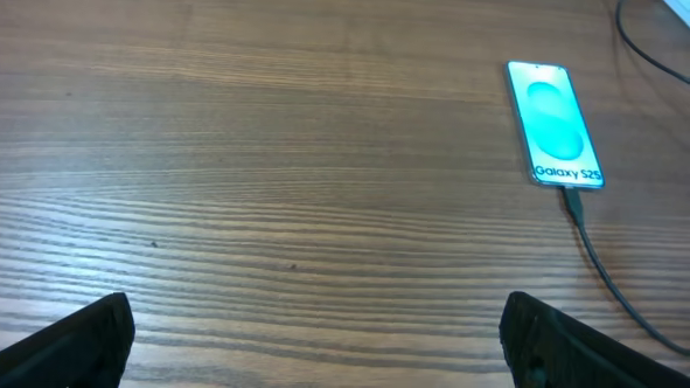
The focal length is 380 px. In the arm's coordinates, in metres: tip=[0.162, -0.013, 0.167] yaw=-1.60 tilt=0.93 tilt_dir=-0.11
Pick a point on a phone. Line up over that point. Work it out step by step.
Phone: at (564, 161)
Going straight down, the gripper lands at: (285, 348)
Offset right in the picture: about 0.254 m
Offset up in the picture: about 0.163 m
Picture right, in the arm's axes = (cos(yaw), sin(yaw)) = (cos(-1.60), sin(-1.60)) = (-0.029, -1.000)
Picture up, in the arm's axes = (-sin(yaw), cos(yaw)) = (1.000, -0.029)
Move = offset right * picture right + offset up * picture up = 0.254 * (-0.029, -1.000) + 0.163 * (1.000, -0.029) = (0.156, -0.259) m
New position = tip + move = (0.162, -0.013) + (0.156, -0.259) = (0.318, -0.272) m
Length of the move = sqrt(0.156^2 + (-0.259)^2) = 0.302 m
Lined up before the move (within 0.02 m)? 0.302 >= 0.02, so no
